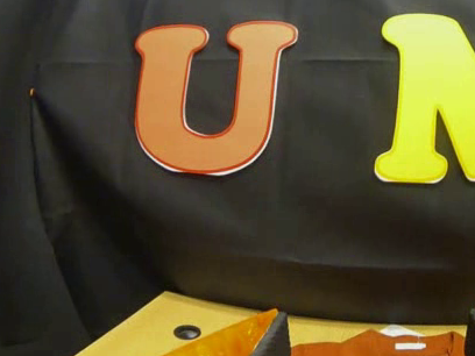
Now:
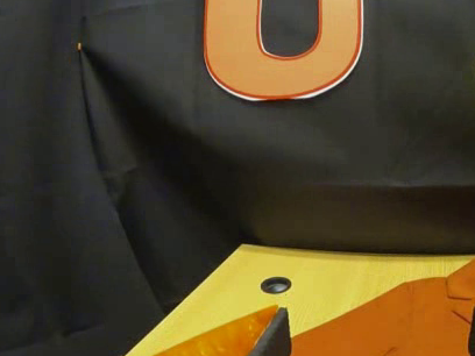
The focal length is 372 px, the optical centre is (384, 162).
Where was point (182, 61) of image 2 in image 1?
[116, 123]
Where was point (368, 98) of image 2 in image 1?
[274, 179]
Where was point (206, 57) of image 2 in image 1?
[136, 124]
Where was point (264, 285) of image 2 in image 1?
[177, 331]
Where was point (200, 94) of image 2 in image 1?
[129, 157]
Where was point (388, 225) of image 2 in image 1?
[288, 292]
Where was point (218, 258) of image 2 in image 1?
[142, 301]
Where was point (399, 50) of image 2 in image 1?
[303, 138]
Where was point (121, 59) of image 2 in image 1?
[67, 113]
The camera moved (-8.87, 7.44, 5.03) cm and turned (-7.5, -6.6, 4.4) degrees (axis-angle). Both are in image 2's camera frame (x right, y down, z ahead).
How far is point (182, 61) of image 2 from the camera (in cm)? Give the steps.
Same point in image 1: (116, 123)
Lens distortion: too large to triangulate
Depth: about 54.9 cm
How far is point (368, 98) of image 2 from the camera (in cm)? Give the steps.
Same point in image 1: (274, 179)
Lens distortion: too large to triangulate
Depth: about 54.0 cm
